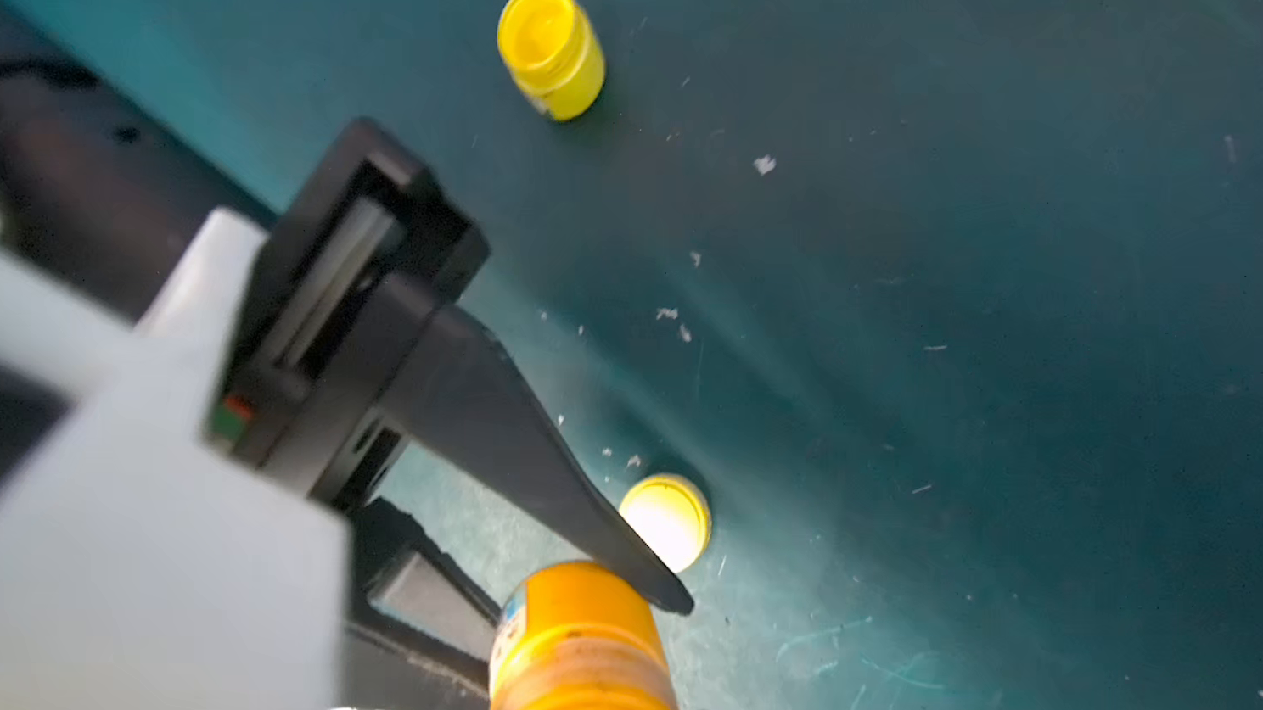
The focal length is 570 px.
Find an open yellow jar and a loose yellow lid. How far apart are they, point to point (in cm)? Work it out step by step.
Open yellow jar: at (549, 49), depth ≈ 20.7 cm
Loose yellow lid: at (669, 518), depth ≈ 20.8 cm
Offset in the image plane ≈ 16.4 cm
Depth offset = 20.8 − 20.7 = 0.1 cm
Total distance = √(offset in the image plane² + depth offset²) = √(16.4² + 0.1²) = 16.4 cm
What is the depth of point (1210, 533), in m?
0.165
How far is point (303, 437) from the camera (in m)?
0.094
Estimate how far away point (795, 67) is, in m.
0.204
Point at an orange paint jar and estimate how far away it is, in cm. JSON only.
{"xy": [575, 635], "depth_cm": 9.5}
